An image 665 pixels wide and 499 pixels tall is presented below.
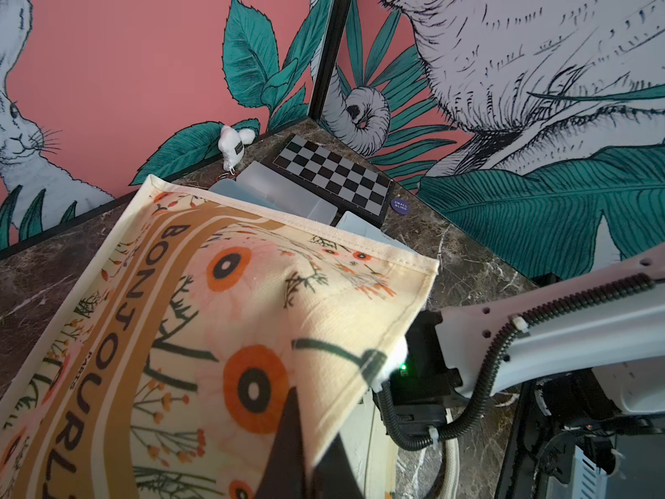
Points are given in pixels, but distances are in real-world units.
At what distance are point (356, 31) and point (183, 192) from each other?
2.193 feet

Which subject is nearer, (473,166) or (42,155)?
(42,155)

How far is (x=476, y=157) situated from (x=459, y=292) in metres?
0.30

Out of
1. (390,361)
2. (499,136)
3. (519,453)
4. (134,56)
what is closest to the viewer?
(390,361)

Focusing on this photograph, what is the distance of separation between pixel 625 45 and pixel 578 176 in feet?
0.66

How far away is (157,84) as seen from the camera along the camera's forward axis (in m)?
0.44

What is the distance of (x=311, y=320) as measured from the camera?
0.318 ft

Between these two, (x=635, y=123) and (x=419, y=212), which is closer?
(x=635, y=123)

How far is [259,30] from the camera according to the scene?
0.54m

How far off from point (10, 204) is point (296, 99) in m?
0.64

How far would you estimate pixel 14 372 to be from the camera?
1.009 ft

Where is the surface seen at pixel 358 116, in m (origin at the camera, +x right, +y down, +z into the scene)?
(0.068, -0.353, 0.792)

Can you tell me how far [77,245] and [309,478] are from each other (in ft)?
1.74

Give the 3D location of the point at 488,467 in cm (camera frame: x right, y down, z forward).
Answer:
(21.7, 28.7, 42.4)

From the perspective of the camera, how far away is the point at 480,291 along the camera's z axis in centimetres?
61.4

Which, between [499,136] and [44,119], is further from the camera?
[499,136]

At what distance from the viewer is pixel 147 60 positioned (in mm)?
409

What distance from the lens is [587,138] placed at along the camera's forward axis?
54.7cm

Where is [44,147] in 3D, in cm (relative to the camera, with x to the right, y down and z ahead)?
(-41.7, -13.8, 36.2)

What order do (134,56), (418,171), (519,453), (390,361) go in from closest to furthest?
1. (390,361)
2. (134,56)
3. (519,453)
4. (418,171)

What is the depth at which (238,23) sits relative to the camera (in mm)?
498

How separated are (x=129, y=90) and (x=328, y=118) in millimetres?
553

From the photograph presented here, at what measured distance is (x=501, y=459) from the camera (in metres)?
0.44
